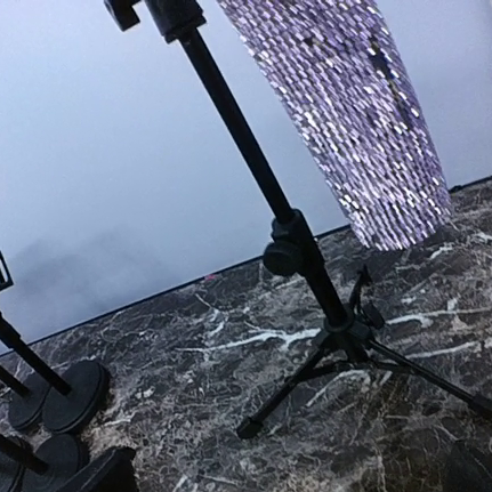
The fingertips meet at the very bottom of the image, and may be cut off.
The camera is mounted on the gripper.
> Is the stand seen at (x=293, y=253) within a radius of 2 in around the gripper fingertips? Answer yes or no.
No.
